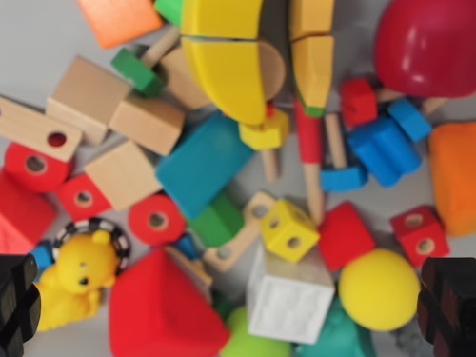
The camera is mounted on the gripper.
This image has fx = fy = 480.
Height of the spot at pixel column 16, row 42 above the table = 0.0 centimetres
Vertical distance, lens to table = 35.3 centimetres
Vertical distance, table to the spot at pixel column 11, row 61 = 0.0 centimetres
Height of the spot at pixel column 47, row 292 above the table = 3.5 centimetres
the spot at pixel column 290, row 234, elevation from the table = 3.4 centimetres
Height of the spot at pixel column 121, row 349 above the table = 6.4 centimetres
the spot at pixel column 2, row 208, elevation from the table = 4.6 centimetres
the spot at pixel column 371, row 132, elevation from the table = 2.6 centimetres
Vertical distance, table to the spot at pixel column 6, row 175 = 1.6 centimetres
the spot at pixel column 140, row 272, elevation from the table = 3.3 centimetres
